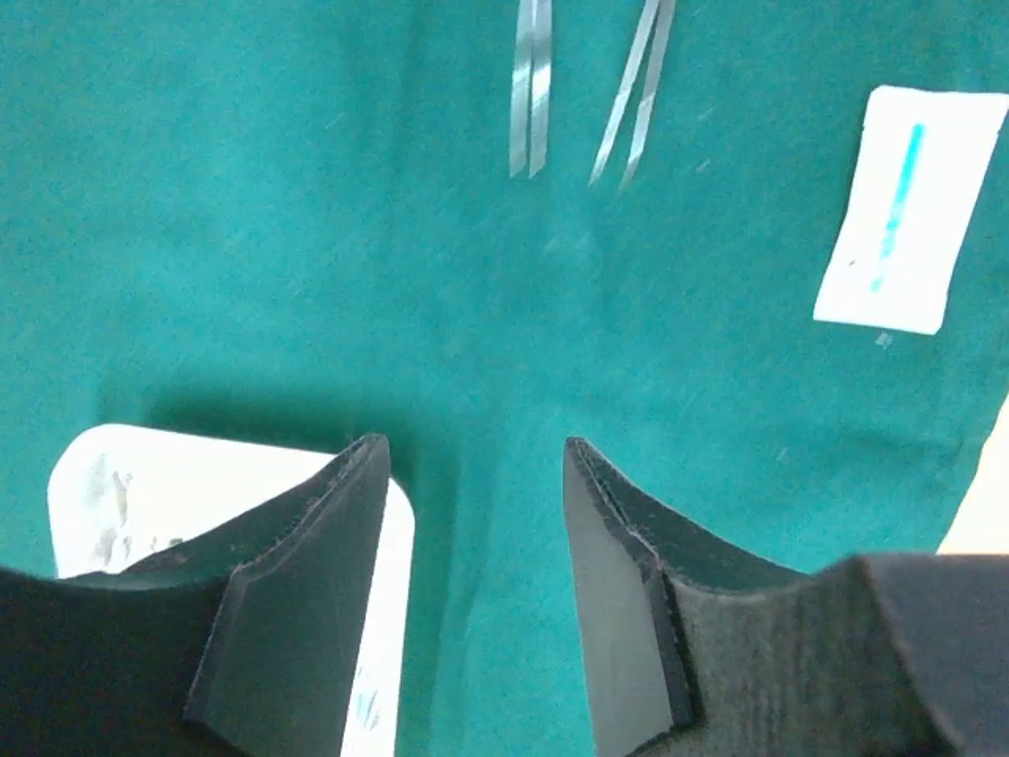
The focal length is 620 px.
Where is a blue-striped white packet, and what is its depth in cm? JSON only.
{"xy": [912, 205], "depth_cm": 25.3}
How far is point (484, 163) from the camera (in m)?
0.262
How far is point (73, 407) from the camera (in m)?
0.303
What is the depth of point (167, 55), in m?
0.259
